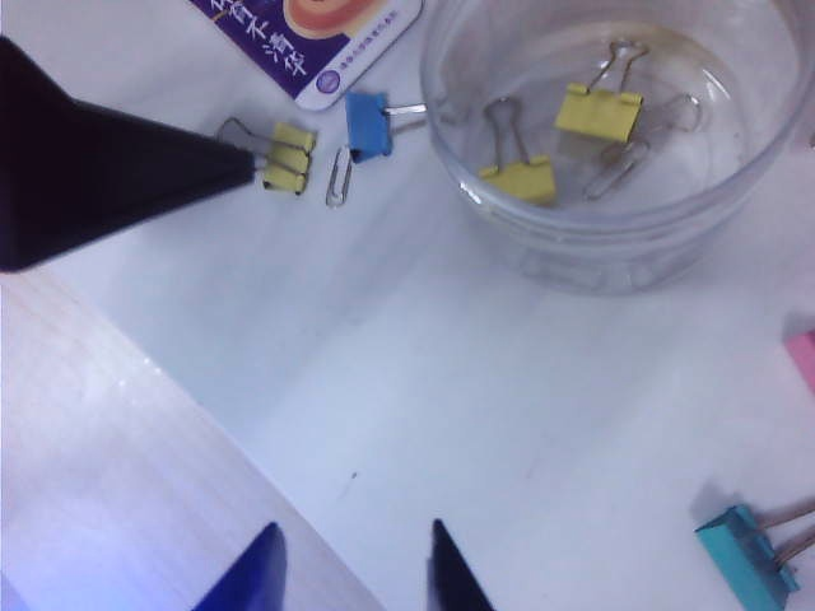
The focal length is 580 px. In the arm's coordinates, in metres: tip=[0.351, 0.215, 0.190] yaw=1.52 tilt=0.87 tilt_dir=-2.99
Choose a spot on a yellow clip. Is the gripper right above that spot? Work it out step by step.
Yellow clip: pixel (599, 113)
Going straight down, the gripper lands at: (465, 504)
Offset right in the picture ≈ 0.051 m
Offset up in the picture ≈ 0.129 m
Picture right, in the arm's axes = (cos(yaw), sin(yaw)) = (cos(1.52), sin(1.52)) = (0.051, 0.999)
Picture up, in the arm's axes = (-sin(yaw), cos(yaw)) = (-0.999, 0.051)
Move = offset right × picture right + offset up × picture up = 0.051 × (0.051, 0.999) + 0.129 × (-0.999, 0.051) = (-0.126, 0.058) m
Target = tip + move = (0.351, 0.215) + (-0.126, 0.058) = (0.225, 0.273) m
Distance to move = √((-0.126)² + 0.058²) = 0.139 m
Lined up (within 0.02 m)? 0.139 ≥ 0.02, so no
